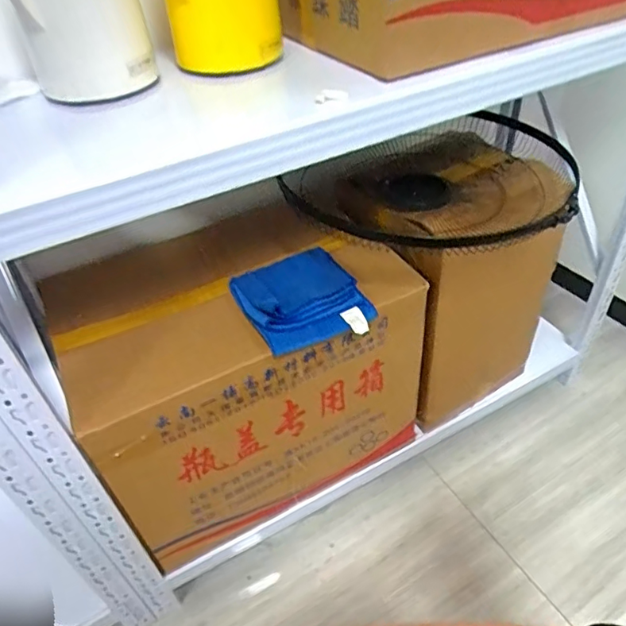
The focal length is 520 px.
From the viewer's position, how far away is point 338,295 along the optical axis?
2.717ft

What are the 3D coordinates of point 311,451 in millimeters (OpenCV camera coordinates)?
(-4, 258, 975)

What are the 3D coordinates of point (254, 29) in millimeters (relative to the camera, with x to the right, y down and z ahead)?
(-96, -464, 859)

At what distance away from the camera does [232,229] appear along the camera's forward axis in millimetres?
1011

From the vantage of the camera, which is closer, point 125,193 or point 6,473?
point 125,193

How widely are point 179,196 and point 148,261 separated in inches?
18.04

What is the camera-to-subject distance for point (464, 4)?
0.647 meters

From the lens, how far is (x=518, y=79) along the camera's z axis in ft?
2.349

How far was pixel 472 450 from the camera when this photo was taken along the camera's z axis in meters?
1.315

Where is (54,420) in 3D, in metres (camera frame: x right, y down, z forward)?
(-0.331, 0.138, 0.672)

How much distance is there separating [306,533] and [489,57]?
1.033 meters

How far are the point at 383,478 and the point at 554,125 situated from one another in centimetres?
91.7

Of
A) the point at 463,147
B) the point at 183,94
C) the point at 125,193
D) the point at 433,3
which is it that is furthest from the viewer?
the point at 463,147

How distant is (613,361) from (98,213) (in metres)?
1.479

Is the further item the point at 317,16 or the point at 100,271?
the point at 100,271

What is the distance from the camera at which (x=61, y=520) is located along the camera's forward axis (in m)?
0.787

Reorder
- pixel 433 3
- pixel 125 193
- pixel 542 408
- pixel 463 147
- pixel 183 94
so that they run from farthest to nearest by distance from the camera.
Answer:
pixel 542 408 → pixel 463 147 → pixel 183 94 → pixel 433 3 → pixel 125 193

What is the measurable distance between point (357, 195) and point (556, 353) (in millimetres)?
706

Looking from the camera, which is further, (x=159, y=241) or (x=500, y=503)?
(x=500, y=503)

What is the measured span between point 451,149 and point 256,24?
0.473 meters

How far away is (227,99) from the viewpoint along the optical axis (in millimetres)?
738

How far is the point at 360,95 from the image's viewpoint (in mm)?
639

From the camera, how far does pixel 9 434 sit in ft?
2.116
